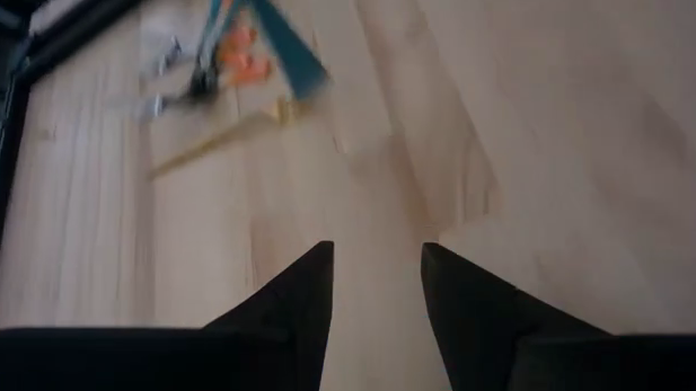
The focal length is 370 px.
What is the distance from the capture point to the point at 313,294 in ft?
0.24

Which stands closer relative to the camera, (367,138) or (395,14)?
(367,138)

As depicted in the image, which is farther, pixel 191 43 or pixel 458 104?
pixel 191 43

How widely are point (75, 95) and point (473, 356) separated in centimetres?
60.9

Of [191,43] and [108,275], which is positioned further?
[191,43]

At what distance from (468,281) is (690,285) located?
16.8 cm

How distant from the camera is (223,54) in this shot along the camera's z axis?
1.248ft

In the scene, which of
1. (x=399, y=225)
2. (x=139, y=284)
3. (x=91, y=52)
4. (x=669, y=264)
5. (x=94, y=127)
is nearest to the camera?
(x=669, y=264)

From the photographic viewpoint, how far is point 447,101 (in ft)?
0.84

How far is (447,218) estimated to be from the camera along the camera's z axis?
23.0cm

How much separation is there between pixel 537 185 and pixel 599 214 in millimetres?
35

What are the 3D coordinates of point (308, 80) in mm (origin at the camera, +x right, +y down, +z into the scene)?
(-34, -100, 318)

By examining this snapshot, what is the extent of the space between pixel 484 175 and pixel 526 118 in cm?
4.4

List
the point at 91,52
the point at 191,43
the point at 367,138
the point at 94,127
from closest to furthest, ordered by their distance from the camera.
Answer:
the point at 367,138 → the point at 191,43 → the point at 94,127 → the point at 91,52

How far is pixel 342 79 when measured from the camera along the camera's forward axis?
302mm

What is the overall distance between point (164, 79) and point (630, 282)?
1.505 ft

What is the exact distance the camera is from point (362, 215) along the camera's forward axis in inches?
10.10

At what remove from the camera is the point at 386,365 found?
21.9 cm

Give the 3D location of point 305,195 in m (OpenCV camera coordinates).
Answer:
(-0.033, 0.000, 0.283)

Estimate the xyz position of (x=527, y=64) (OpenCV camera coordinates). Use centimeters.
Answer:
(11.8, -8.6, 23.8)

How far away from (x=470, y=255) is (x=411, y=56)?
0.515ft

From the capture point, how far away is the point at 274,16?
0.36 metres

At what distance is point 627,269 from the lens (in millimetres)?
183
